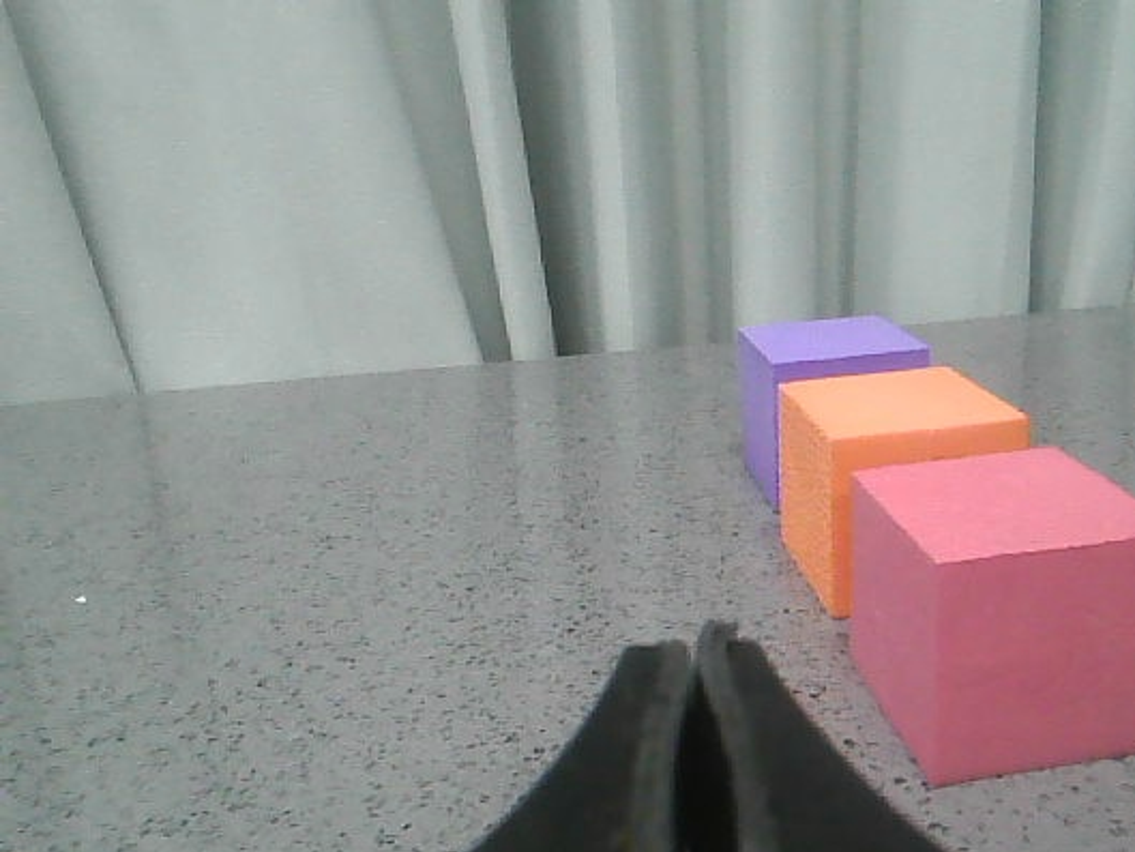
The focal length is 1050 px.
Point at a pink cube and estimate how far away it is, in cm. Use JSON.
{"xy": [1018, 584], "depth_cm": 23.4}
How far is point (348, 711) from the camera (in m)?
0.293
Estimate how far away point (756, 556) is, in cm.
37.1
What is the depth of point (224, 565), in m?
0.389
